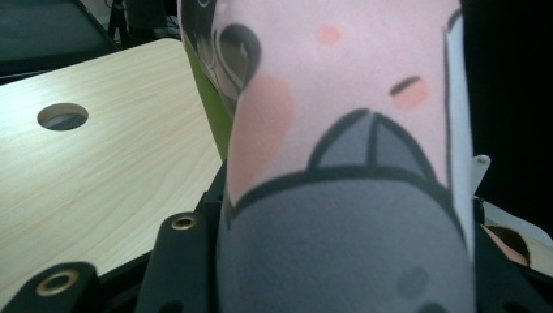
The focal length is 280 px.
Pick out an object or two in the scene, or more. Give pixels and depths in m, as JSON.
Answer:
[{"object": "tabletop", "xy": [63, 116], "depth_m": 0.347}]

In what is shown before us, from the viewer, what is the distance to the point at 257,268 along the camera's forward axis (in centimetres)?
5.3

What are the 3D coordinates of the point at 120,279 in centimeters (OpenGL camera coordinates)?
(-4.0, -3.2, -7.2)

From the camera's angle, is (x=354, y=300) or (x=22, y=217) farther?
(x=22, y=217)

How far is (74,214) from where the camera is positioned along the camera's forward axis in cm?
26.7

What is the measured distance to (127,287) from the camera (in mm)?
73

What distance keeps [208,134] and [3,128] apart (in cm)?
21.7

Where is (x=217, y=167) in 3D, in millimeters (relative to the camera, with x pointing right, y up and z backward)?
(-74, -13, -353)

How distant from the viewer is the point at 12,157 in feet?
0.936

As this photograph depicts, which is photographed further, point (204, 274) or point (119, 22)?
point (119, 22)

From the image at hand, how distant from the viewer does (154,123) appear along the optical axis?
0.369 m

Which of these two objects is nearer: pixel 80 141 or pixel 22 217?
pixel 22 217

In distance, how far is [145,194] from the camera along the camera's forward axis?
30.1cm

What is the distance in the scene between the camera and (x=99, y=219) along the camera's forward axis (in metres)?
0.270

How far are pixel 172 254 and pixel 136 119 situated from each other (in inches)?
13.55

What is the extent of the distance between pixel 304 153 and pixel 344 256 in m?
0.019

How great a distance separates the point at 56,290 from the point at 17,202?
10.97 inches

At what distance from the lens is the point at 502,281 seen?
6.0 cm
